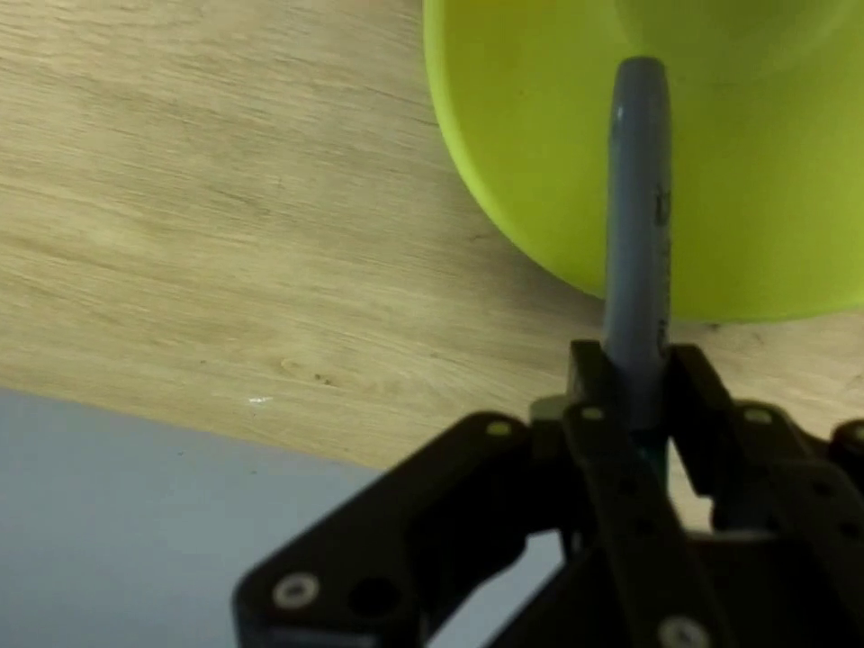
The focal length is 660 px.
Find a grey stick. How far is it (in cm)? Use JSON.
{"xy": [640, 197], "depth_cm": 15.1}
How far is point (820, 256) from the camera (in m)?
0.213
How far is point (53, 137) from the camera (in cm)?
28.6
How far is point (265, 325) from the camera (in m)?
0.362
